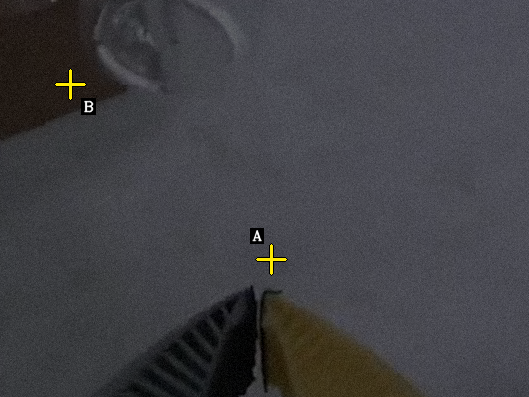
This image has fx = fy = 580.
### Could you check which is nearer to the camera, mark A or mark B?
mark A

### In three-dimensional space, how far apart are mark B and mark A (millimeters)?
112

